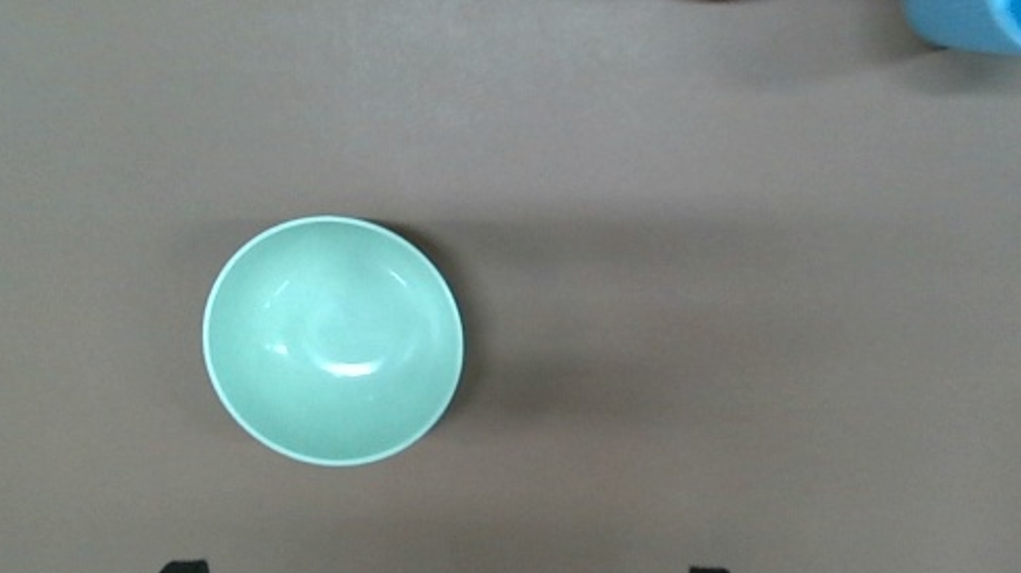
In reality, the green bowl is fourteen centimetres wide.
